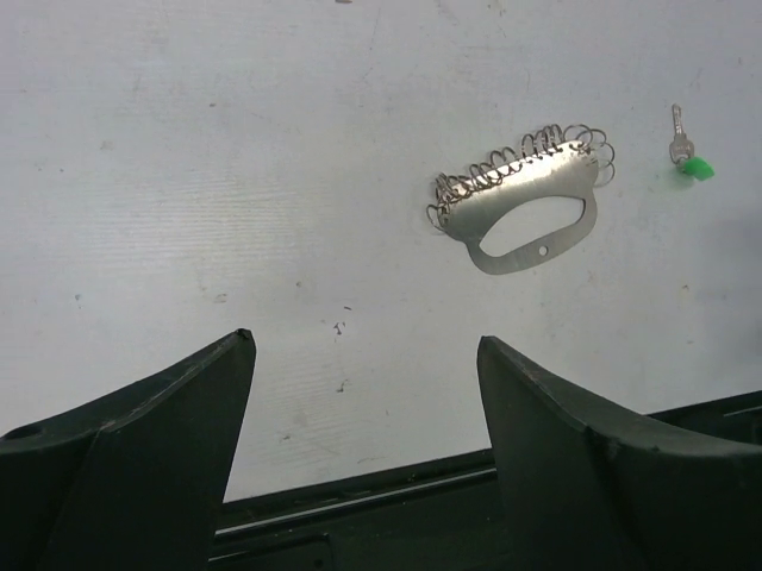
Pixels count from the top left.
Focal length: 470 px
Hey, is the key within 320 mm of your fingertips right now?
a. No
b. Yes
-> a
